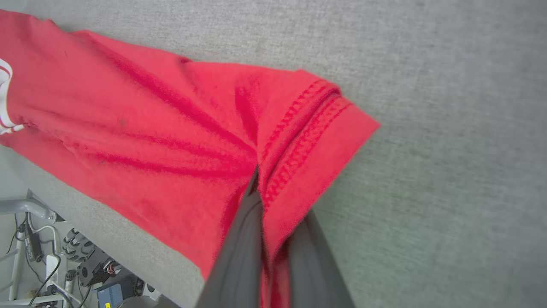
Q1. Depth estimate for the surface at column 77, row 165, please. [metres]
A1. 0.177

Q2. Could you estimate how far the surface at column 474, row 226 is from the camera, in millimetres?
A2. 87

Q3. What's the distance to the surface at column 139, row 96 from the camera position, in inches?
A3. 5.8

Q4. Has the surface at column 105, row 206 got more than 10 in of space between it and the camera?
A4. Nope

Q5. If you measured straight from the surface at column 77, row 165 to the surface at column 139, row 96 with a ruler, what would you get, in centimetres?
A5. 9.7

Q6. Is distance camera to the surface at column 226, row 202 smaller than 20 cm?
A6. Yep

